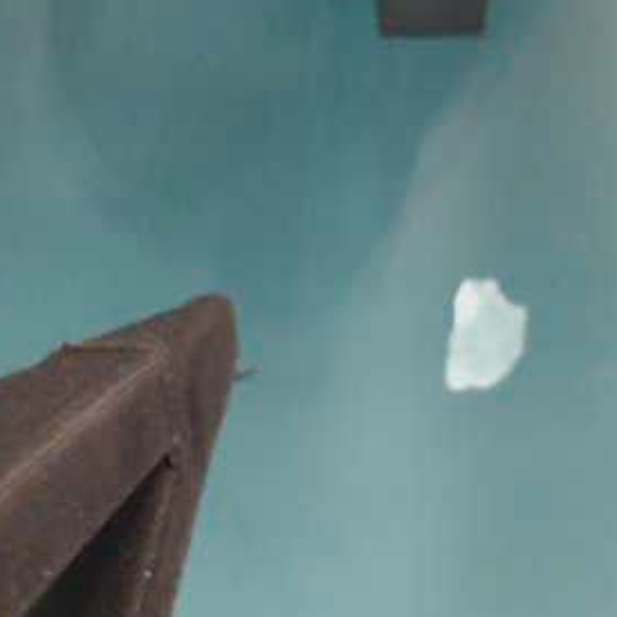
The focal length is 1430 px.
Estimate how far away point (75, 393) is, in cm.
12.2
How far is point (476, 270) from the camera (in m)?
0.23
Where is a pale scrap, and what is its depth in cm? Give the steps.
Location: (485, 333)
Endpoints: (480, 392), (494, 278)
Size in the image = sqrt((494 - 480)^2 + (392 - 278)^2) = 115 px
Actual size ≈ 1.9 cm
Distance from the camera = focal length * actual size / size in the image = 1430 * 1.9 / 115 = 23.6 cm
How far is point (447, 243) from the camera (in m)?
0.23
